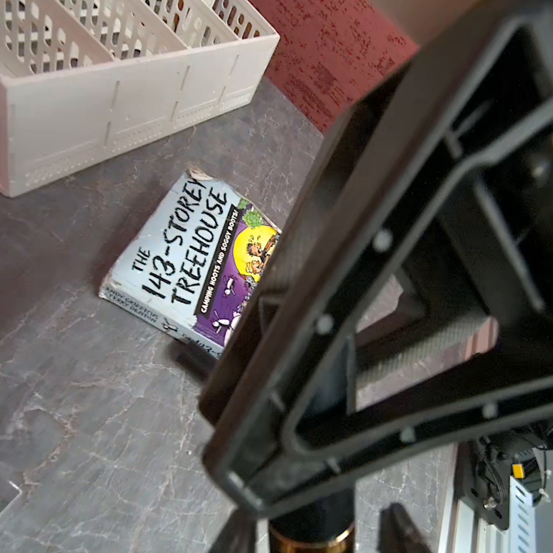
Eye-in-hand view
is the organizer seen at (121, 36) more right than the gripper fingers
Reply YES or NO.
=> NO
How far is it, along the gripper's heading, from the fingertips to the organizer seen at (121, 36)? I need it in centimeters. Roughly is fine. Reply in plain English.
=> Counting only the direction the gripper points, the organizer seen at (121, 36) is ahead of the jaw tips by 35 centimeters.
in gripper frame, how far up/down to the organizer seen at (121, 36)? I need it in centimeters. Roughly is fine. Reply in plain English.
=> The TCP, moving up or down in the tool frame to center on the organizer seen at (121, 36), needs to go 14 centimeters up.
